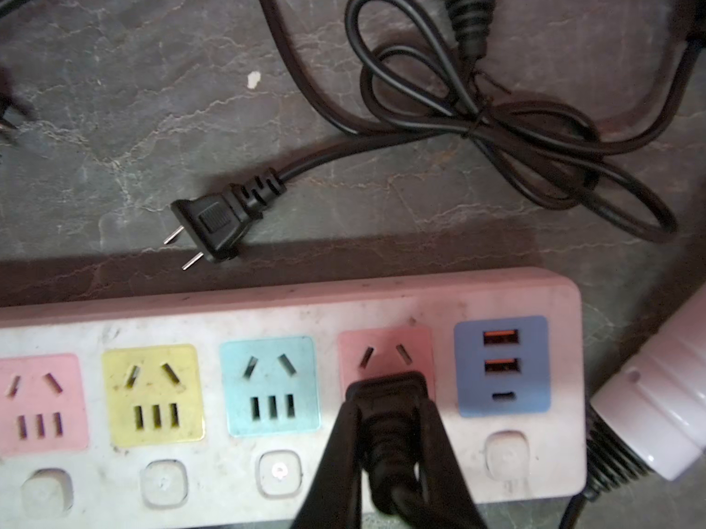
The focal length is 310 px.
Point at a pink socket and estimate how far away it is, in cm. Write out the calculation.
Position in the image: (387, 352)
Edge pixels: (339, 363), (433, 360)
Span in pixels = √((433 − 339)² + (363 − 360)²) = 94 px
Real span ≈ 3.4 cm
Distance = focal length × real span / span in pixels = 310 × 3.4 / 94 = 11.2 cm
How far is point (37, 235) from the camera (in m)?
0.138
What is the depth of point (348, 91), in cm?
13.7
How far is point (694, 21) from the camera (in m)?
0.128
